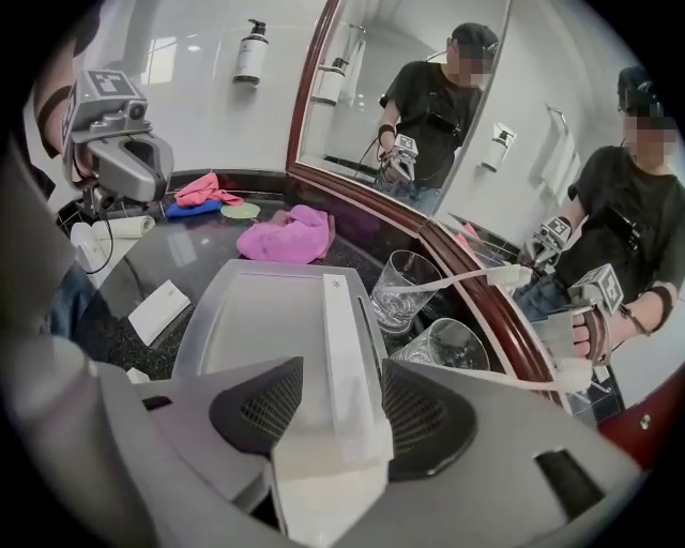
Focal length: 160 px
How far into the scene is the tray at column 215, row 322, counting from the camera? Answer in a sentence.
The camera is separated from the tray at column 215, row 322 by 12.9 cm.
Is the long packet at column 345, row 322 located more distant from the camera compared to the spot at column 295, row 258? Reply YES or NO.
NO
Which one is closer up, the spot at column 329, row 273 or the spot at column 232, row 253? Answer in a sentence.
Of the spot at column 329, row 273 and the spot at column 232, row 253, the lower depth value goes to the spot at column 329, row 273.
